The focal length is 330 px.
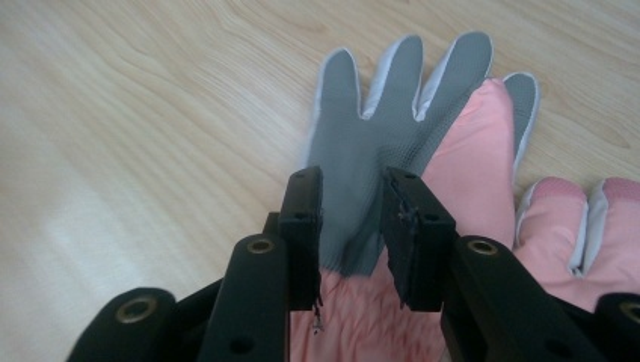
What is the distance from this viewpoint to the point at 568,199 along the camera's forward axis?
0.499 ft

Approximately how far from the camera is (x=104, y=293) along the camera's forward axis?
0.505 feet

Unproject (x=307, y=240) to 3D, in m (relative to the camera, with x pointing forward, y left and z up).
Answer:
(0.076, 0.003, -0.014)

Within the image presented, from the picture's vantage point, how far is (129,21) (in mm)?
217

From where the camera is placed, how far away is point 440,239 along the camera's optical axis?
2.93 inches

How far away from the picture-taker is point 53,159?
17.9 centimetres

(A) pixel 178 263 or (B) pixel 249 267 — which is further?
(A) pixel 178 263

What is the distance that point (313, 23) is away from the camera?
0.220 metres

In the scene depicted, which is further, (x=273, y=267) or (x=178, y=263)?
(x=178, y=263)

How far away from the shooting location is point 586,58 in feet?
0.699

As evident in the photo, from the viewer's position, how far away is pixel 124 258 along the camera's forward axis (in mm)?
160

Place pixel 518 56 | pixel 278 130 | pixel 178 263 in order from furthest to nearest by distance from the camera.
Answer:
pixel 518 56 > pixel 278 130 > pixel 178 263

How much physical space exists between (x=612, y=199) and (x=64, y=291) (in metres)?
0.257

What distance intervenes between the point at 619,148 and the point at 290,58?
20.2 centimetres

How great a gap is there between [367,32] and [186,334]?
21.1cm

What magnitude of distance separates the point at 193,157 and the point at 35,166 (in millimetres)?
85

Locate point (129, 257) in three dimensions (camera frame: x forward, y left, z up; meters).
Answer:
(0.161, 0.094, -0.037)
